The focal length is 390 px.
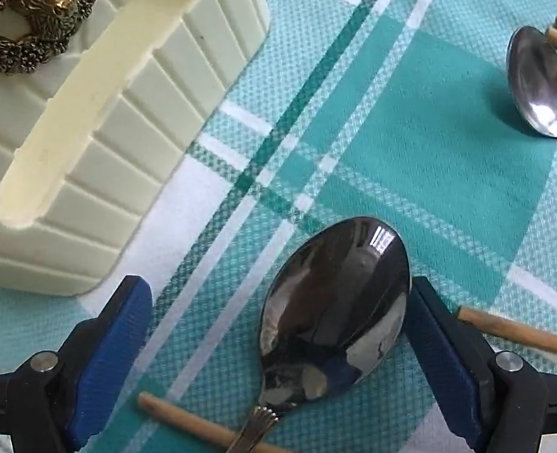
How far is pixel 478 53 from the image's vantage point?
129mm

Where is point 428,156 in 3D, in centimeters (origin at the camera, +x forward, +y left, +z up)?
(12.6, -5.2, 2.3)

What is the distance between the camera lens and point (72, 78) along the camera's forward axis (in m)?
0.083

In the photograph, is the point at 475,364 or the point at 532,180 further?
the point at 532,180

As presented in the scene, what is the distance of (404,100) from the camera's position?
0.132 metres

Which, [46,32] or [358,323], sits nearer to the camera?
[46,32]

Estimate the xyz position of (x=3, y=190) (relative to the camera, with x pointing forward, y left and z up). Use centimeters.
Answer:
(7.9, 6.8, 0.7)

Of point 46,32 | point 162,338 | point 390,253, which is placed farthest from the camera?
point 162,338

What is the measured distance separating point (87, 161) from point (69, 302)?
7.1 cm

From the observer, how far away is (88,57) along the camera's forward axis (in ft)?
0.276

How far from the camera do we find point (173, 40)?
10.4cm

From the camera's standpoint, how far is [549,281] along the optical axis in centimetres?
10.8

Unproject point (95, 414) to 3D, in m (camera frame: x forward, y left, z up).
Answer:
(0.072, 0.039, -0.043)

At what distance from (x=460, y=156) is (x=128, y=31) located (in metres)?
0.113

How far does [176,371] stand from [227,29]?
4.76 inches

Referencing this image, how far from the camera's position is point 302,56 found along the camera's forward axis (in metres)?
0.144

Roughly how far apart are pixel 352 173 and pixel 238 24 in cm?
6.7

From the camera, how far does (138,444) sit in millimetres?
124

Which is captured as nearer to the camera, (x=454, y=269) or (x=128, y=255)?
(x=454, y=269)

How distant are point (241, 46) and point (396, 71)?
2.35 inches

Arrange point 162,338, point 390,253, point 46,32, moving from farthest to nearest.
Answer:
point 162,338 > point 390,253 > point 46,32

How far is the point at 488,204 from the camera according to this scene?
4.65 inches

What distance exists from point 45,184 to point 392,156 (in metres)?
0.109
